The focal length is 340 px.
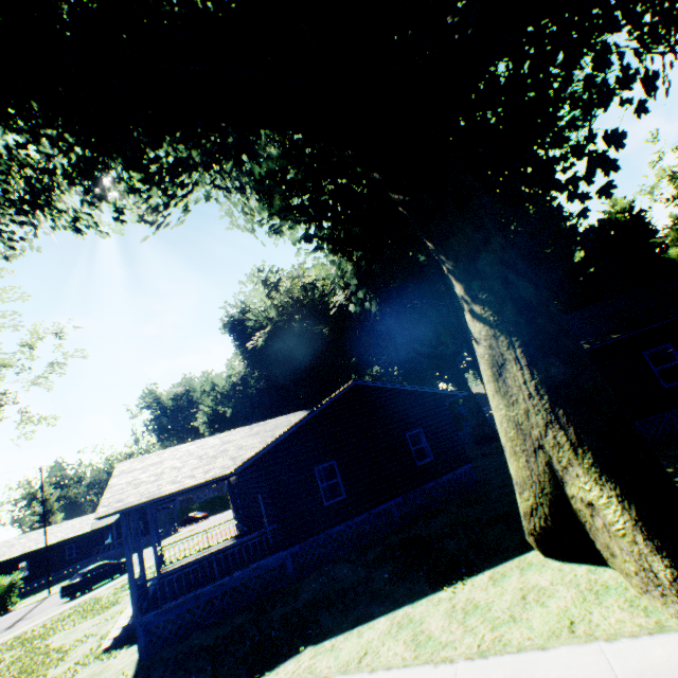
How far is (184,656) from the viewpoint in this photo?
32.0 ft

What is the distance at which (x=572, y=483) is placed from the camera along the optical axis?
732 centimetres

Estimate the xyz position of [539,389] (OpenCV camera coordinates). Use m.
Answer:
(4.77, 1.20, 8.05)

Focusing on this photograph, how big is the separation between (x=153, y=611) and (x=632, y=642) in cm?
1285

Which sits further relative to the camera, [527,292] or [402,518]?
[402,518]

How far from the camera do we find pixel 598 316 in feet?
56.3

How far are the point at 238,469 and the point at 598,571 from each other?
11.1 meters

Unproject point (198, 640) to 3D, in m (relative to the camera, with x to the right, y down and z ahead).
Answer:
(-4.34, 9.33, 10.49)

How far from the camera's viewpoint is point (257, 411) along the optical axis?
1438 inches

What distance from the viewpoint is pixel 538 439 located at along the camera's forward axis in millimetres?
8141

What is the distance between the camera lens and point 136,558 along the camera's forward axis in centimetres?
3631

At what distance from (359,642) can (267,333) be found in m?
23.7

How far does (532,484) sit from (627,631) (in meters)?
3.33

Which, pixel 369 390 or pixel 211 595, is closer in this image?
pixel 211 595

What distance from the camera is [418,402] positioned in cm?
1791

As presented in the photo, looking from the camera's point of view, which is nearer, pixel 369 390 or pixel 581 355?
pixel 581 355

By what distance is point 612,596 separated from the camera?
6.16 metres

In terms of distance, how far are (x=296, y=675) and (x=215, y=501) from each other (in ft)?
211

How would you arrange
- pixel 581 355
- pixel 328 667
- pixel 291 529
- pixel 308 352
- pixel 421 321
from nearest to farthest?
pixel 328 667, pixel 581 355, pixel 291 529, pixel 421 321, pixel 308 352

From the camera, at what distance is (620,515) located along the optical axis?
630 cm

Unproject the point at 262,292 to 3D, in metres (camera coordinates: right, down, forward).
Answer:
(-7.03, -4.22, 31.05)

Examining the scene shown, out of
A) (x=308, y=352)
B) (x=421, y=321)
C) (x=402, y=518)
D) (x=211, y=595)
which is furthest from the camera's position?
(x=308, y=352)

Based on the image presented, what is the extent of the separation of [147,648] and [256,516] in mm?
6783
